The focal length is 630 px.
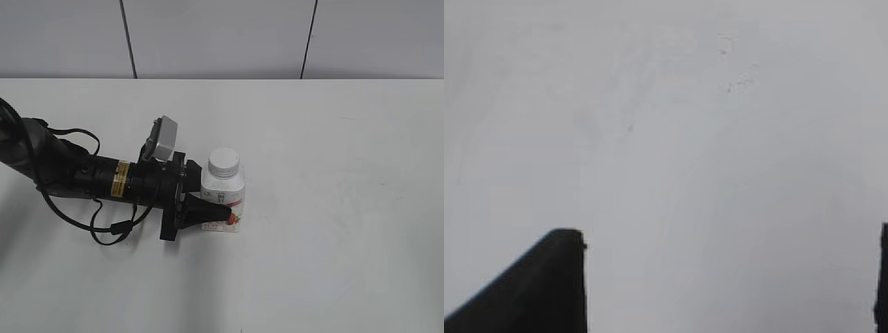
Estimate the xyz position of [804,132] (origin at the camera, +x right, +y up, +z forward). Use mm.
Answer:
(92, 23, 415)

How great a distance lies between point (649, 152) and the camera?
0.42 m

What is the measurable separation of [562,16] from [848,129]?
0.23 m

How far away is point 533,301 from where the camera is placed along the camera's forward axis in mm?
96

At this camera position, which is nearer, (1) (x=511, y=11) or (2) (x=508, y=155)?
(2) (x=508, y=155)

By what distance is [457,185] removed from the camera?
1.355 feet

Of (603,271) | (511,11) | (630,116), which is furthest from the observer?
(511,11)

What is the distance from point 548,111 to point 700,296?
6.76 inches

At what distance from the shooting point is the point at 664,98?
446 mm

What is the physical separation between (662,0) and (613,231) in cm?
20.5

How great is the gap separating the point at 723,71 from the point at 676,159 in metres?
0.08

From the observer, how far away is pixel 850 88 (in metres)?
0.43

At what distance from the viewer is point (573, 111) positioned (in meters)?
0.44

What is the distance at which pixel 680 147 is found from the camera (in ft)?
1.38

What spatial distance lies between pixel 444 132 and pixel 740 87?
19.9cm

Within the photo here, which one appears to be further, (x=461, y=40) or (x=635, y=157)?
(x=461, y=40)

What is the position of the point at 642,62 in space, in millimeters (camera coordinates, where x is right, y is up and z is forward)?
(-17, 76, 466)

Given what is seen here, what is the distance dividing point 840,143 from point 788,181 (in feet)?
0.15

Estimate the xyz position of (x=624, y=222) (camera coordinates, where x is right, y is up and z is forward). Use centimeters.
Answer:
(-2.5, -3.4, 38.8)

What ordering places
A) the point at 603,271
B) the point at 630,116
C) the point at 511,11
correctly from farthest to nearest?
the point at 511,11 → the point at 630,116 → the point at 603,271

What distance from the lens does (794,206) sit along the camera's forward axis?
0.38m

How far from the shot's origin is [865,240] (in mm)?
366
